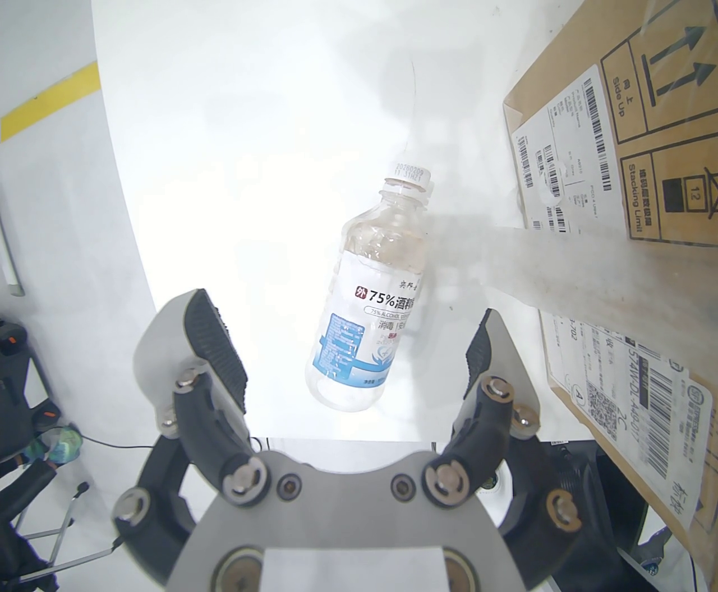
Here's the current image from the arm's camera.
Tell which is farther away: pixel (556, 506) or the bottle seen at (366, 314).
Looks like the bottle seen at (366, 314).
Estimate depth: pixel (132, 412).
About 119.6 centimetres from the camera.
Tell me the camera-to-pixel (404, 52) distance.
Estimated at 18.5 centimetres.
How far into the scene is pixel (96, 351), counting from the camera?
Close to 112.3 centimetres.
